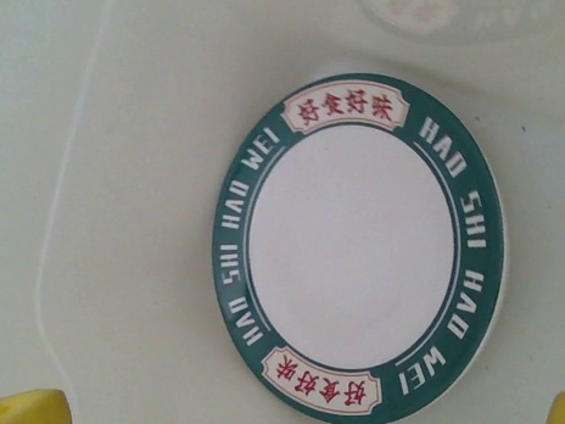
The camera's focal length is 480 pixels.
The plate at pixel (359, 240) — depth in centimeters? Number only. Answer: 23.9
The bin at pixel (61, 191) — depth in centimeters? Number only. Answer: 23.9
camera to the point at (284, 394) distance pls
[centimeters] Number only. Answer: 26.0
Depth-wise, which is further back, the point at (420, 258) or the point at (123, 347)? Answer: point at (123, 347)
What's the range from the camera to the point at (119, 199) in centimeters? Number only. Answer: 26.0
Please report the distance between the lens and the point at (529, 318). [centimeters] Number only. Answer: 20.0
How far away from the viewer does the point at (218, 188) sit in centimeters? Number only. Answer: 30.0
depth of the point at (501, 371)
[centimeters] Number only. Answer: 20.6
